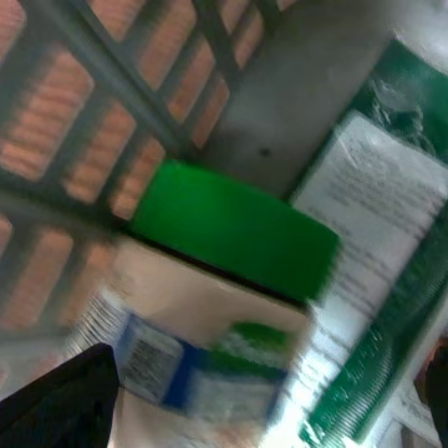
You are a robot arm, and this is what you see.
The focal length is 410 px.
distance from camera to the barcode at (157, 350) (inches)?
About 3.7 in
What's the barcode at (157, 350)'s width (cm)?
About 1.1 cm
